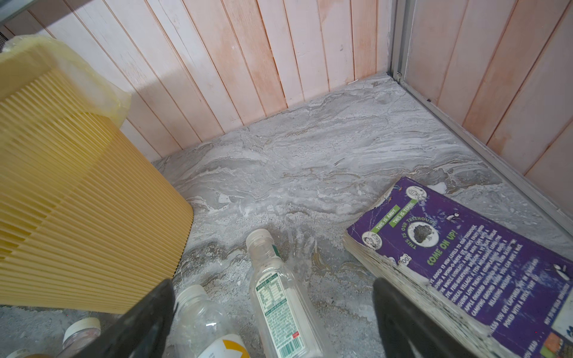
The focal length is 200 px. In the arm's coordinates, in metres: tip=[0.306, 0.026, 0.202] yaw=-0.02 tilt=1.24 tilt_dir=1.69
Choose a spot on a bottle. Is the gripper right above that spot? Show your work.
Bottle: pixel (291, 330)
Spot straight below the gripper: (322, 330)
Gap right in the image: about -0.027 m
Gap up in the image: about 0.000 m
Image right, in the arm's axes = (cos(yaw), sin(yaw)) = (cos(-0.02), sin(-0.02)) = (1.000, -0.020)
Image up, in the arm's axes = (-sin(yaw), cos(yaw)) = (0.020, 1.000)
Move = gap right * image right + gap up * image up = -0.027 * (1.000, -0.020) + 0.000 * (0.020, 1.000) = (-0.027, 0.001) m
Target = tip + move = (0.306, 0.026) + (-0.027, 0.001) = (0.279, 0.027) m
Distance to move = sqrt((-0.027)^2 + 0.001^2) = 0.027 m
Lined up (within 0.02 m)? 0.027 >= 0.02, so no
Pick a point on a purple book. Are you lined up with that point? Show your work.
Purple book: pixel (498, 275)
Spot straight below the gripper: (322, 330)
Gap right in the image: about 0.169 m
Gap up in the image: about 0.036 m
Image right, in the arm's axes = (cos(yaw), sin(yaw)) = (cos(-0.02), sin(-0.02)) = (1.000, -0.020)
Image up, in the arm's axes = (-sin(yaw), cos(yaw)) = (0.020, 1.000)
Move = gap right * image right + gap up * image up = 0.169 * (1.000, -0.020) + 0.036 * (0.020, 1.000) = (0.170, 0.033) m
Target = tip + move = (0.306, 0.026) + (0.170, 0.033) = (0.476, 0.059) m
Distance to move = sqrt(0.170^2 + 0.033^2) = 0.173 m
Lined up (within 0.02 m)? 0.173 >= 0.02, so no
